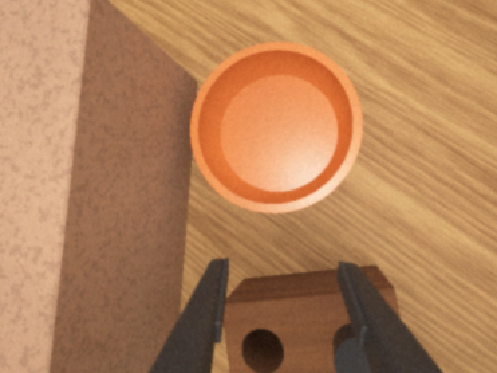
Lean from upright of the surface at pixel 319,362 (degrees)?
90 degrees
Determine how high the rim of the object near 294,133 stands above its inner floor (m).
0.020 meters
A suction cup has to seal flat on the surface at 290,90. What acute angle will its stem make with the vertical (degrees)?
0 degrees
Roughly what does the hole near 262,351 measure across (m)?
0.018 meters
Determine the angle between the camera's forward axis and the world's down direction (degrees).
12 degrees
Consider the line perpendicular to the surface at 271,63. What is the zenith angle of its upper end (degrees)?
70 degrees
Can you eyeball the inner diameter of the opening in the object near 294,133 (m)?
0.080 meters
